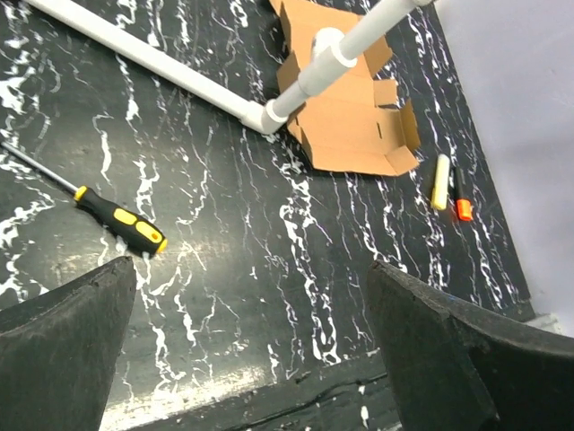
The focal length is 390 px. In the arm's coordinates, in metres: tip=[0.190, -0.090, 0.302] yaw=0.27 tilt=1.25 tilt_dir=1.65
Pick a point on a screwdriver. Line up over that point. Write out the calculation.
Screwdriver: pixel (129, 224)
Spot straight below the gripper: (113, 317)
Gap right in the picture ≈ 0.001 m
Gap up in the picture ≈ 0.090 m
Picture right, in the arm's axes = (cos(yaw), sin(yaw)) = (cos(0.27), sin(0.27)) = (0.964, 0.267)
Picture up, in the arm's axes = (-sin(yaw), cos(yaw)) = (-0.267, 0.964)
Move = gap right * picture right + gap up * picture up = 0.001 * (0.964, 0.267) + 0.090 * (-0.267, 0.964) = (-0.023, 0.087) m
New position = tip + move = (0.190, -0.090) + (-0.023, 0.087) = (0.167, -0.003) m
Distance to move = sqrt((-0.023)^2 + 0.087^2) = 0.090 m
Lined up already (within 0.02 m)? 0.090 >= 0.02, so no
